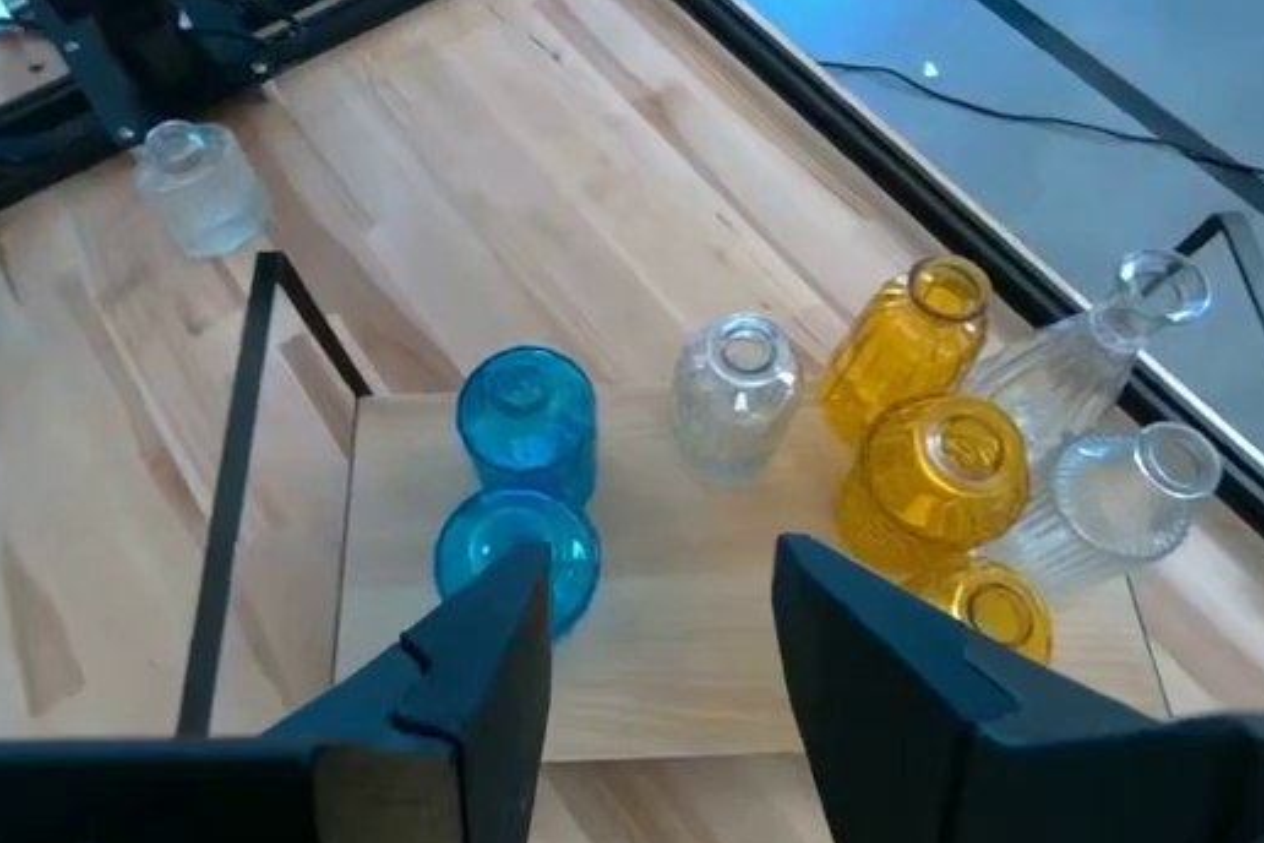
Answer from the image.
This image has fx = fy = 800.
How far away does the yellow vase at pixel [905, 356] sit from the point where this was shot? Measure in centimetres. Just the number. 36.8
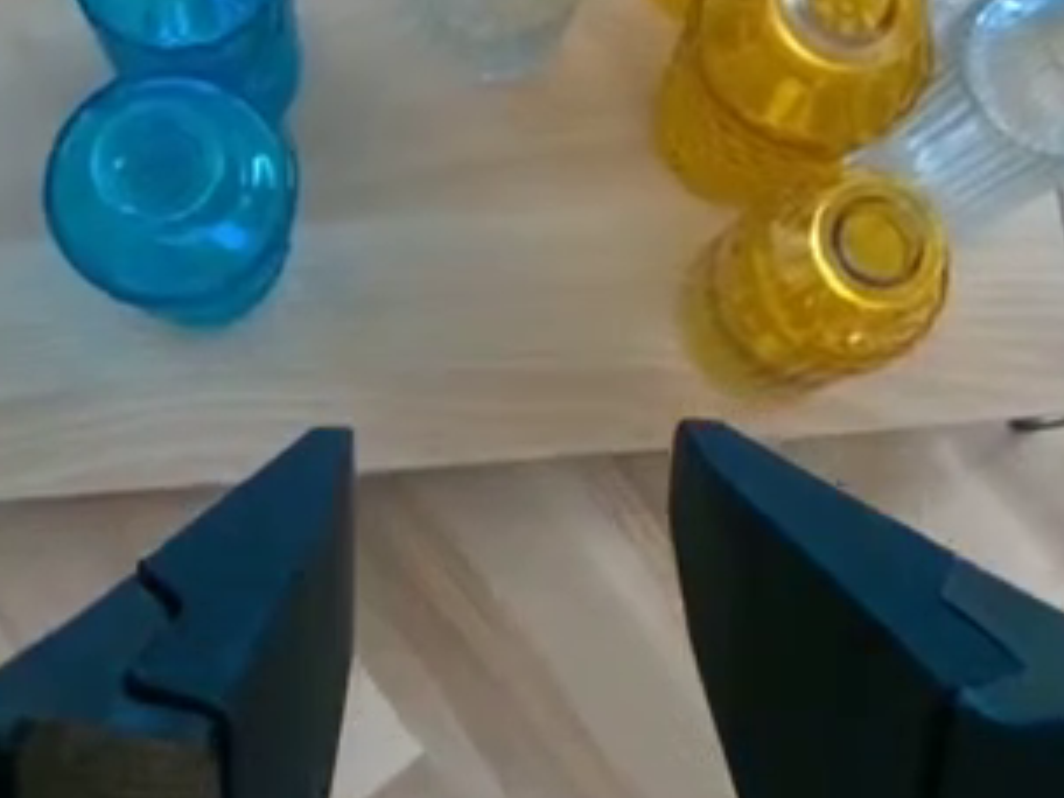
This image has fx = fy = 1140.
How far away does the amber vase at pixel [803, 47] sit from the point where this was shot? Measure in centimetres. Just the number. 31.1
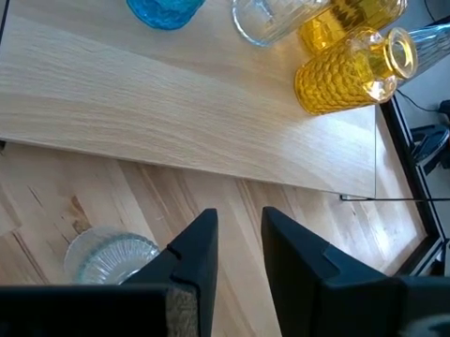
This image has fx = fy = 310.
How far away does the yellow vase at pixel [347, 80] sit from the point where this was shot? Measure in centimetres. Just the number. 27.3
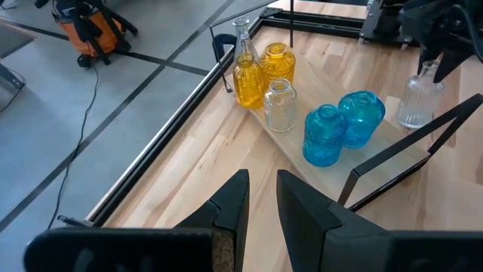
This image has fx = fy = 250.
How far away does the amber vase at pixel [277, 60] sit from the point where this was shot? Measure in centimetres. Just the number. 47.2
